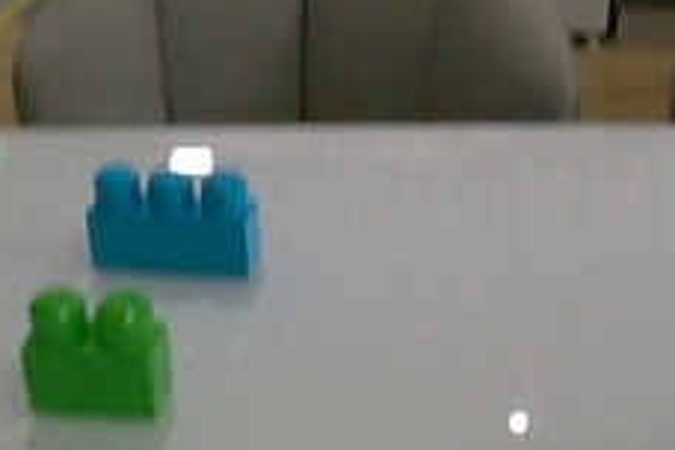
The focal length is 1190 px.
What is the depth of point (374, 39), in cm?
104.1
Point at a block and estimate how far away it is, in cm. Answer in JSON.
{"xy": [176, 229], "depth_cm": 67.8}
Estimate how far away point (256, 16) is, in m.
1.062
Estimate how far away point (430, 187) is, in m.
0.820
